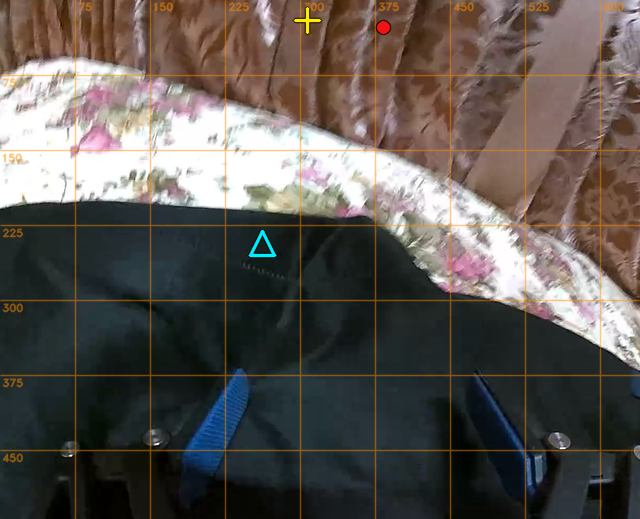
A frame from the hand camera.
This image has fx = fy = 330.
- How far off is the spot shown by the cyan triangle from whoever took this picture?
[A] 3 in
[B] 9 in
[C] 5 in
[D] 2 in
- C
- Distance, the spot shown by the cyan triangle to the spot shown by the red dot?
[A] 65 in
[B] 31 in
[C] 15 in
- C
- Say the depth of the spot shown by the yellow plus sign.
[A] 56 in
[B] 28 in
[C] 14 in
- C
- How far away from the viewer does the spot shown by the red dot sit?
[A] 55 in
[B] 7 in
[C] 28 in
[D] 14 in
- D
